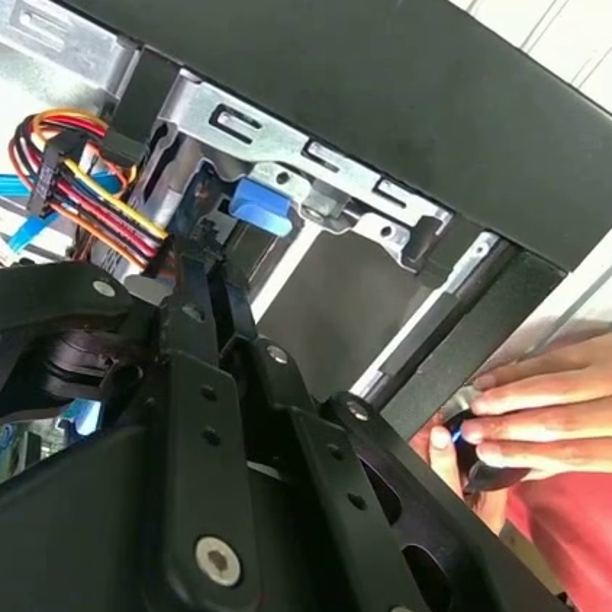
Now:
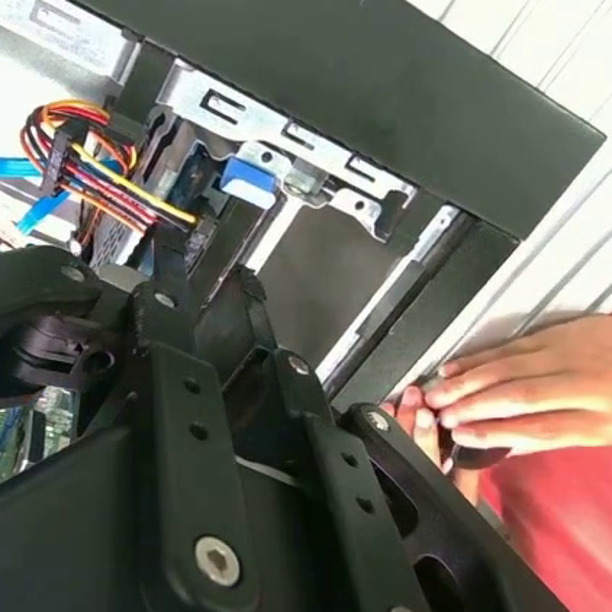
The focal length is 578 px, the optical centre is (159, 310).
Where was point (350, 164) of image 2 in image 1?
[378, 188]
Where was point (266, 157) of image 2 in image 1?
[281, 178]
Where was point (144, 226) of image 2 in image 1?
[140, 255]
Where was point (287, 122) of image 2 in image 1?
[308, 141]
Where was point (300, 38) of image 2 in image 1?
[326, 45]
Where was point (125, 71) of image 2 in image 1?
[122, 83]
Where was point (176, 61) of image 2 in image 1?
[181, 72]
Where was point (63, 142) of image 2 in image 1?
[53, 158]
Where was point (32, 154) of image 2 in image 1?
[21, 169]
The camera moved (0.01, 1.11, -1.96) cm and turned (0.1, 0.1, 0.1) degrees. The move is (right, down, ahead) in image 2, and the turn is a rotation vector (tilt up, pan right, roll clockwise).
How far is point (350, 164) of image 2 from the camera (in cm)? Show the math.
Same point in image 1: (378, 188)
Lens distortion: small
Corrected for the turn = (378, 188) rotated by (-0.1, -0.1, -0.1) degrees = (377, 189)
Parallax in x = 377 - 350 = 27 px
Pixels from centre = 377 - 159 = 218 px
Depth = (focal length · move right - pixels from centre · move ahead) / parallax = (578 · 0.01 - 218 · (-1.96)) / 27 = (5.78 - (-427.28)) / 27 = 433.06 / 27 = 16.0 cm
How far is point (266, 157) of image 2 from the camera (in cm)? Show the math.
Same point in image 1: (281, 178)
Lens distortion: small
Corrected for the turn = (281, 178) rotated by (-0.1, -0.1, -0.1) degrees = (280, 179)
Parallax in y = 179 - 157 = 22 px
Pixels from centre = 179 - 310 = -131 px
Depth = (focal length · move down - pixels from centre · move ahead) / parallax = (578 · 1.11 - (-131) · (-1.96)) / 22 = (641.58 - 256.76) / 22 = 384.82 / 22 = 17.5 cm
